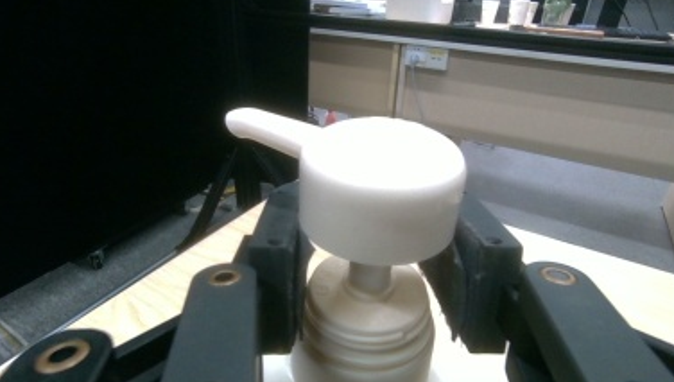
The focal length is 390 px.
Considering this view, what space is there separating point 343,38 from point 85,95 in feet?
3.372

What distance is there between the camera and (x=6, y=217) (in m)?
1.025

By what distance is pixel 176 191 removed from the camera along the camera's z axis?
4.854ft

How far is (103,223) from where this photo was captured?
1279 mm

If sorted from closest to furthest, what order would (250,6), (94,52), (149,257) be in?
1. (94,52)
2. (250,6)
3. (149,257)

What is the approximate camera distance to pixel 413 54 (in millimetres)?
1567

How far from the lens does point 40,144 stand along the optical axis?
3.371 ft

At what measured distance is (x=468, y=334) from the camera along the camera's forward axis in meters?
0.080

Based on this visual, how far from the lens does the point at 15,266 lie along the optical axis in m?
1.095

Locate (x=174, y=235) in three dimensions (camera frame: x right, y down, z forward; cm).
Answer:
(-65.4, 18.0, 155.8)

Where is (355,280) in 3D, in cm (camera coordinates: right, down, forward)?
(0.4, 1.9, 8.5)

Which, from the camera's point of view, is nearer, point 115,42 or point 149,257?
point 115,42

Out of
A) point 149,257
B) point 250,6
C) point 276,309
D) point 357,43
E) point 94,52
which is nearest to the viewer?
point 276,309

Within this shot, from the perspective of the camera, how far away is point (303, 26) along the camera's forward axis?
118.2 centimetres

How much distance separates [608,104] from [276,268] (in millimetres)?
1581

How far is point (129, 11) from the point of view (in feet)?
3.597

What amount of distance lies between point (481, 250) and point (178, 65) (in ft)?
4.586

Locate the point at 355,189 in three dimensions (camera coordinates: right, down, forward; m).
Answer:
(0.003, 0.000, 0.069)

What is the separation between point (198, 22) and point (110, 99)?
1.266ft

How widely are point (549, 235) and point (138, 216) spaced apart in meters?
1.593

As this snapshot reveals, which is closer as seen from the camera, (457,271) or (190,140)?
(457,271)

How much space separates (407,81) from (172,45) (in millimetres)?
914

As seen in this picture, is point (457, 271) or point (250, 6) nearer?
point (457, 271)
